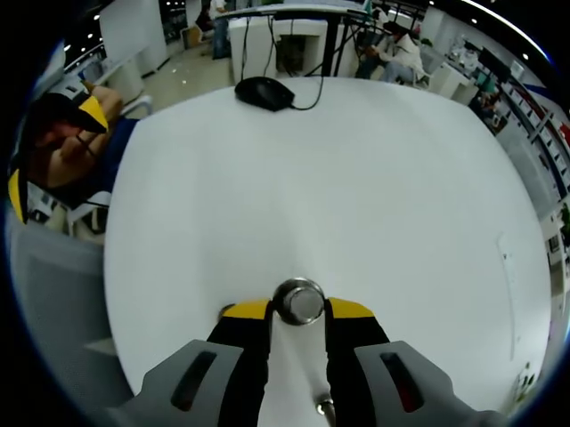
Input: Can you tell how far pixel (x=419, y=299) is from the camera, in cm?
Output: 14.5 cm.
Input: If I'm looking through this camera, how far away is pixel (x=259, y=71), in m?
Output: 1.435 m.
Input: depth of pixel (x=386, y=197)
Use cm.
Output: 19.4 cm.
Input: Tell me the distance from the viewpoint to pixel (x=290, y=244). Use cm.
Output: 16.8 cm.
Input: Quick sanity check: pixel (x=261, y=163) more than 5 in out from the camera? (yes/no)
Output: Yes.
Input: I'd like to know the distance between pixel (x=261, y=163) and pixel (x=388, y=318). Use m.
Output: 0.209 m.
